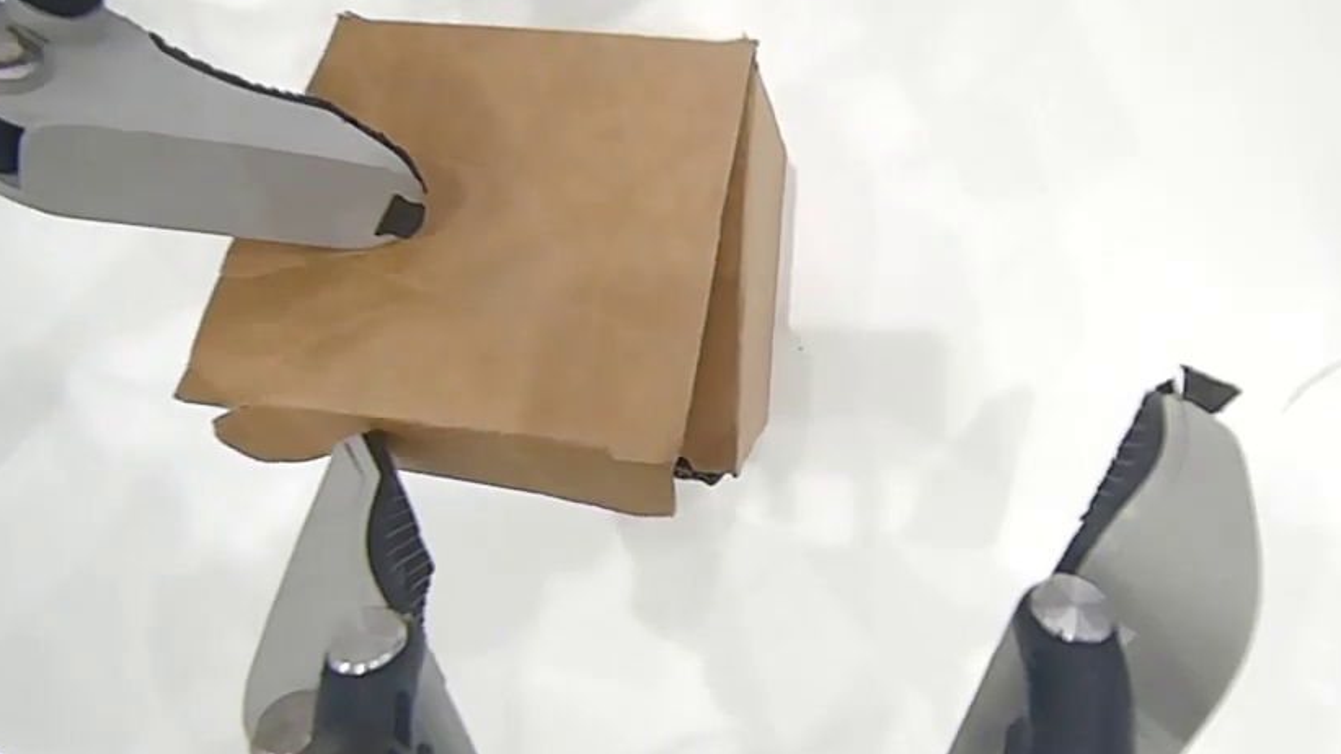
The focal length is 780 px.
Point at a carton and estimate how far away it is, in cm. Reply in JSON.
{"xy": [517, 271], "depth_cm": 12.3}
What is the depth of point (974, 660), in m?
0.232
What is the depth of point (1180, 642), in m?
0.082
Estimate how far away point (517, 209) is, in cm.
12.6
